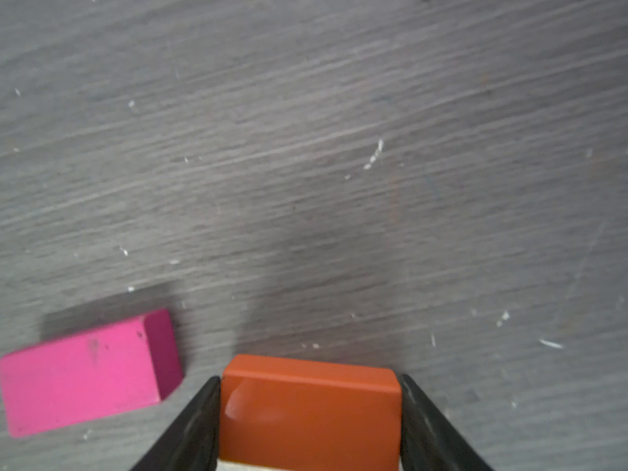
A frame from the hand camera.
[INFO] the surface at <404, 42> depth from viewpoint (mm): 100
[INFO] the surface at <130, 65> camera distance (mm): 109
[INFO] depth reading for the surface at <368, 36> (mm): 101
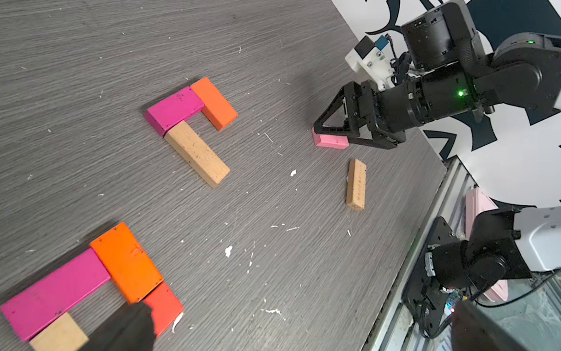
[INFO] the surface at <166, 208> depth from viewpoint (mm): 322
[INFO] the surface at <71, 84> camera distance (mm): 311
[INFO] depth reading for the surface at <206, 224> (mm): 339
